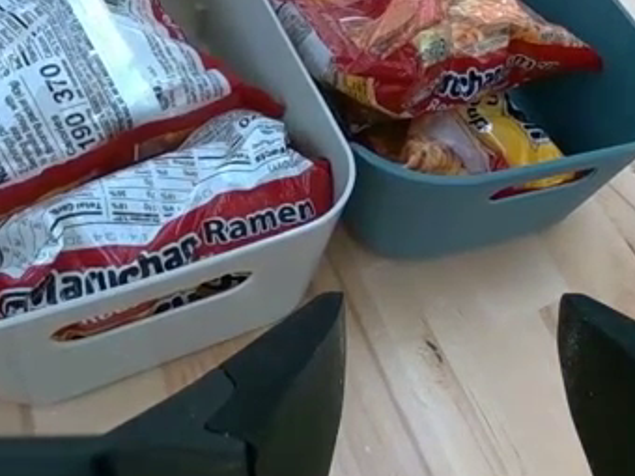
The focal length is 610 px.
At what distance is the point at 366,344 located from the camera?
0.834 feet

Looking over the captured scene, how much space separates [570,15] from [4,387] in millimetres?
281

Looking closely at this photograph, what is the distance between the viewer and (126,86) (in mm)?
212

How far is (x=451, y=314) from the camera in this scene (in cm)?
26.4

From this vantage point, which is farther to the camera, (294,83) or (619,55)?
(619,55)

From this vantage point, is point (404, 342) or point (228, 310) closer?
point (228, 310)

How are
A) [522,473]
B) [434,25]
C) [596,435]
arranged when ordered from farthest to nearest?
[522,473] > [434,25] > [596,435]

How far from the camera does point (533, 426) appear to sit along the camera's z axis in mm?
239

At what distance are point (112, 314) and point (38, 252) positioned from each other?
1.13 inches

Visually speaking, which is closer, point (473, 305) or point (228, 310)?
point (228, 310)

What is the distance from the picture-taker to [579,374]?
0.09 meters

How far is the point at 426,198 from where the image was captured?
8.18 inches

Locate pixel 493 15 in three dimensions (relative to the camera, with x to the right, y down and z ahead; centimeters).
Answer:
(7.1, -8.9, 23.6)

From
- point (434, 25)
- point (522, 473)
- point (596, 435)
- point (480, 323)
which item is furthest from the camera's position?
point (480, 323)

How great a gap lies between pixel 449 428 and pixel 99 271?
0.461ft

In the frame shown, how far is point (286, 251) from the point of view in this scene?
197mm

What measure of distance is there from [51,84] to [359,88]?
3.92 inches

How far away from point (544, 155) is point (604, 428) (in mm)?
205

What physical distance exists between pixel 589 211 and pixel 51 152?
24.3cm

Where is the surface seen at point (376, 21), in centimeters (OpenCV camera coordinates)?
(2.1, -7.8, 21.6)

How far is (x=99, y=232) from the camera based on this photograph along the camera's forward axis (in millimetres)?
195

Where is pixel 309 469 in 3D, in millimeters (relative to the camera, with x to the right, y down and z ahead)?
(-1, 30, 82)

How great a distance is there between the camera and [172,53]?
232 millimetres
